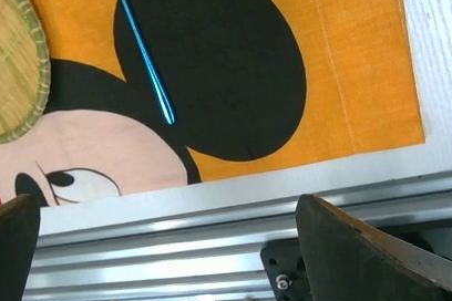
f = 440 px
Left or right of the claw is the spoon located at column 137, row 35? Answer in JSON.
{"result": "left"}

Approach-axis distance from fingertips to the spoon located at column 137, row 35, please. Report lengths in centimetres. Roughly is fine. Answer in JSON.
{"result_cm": 19}

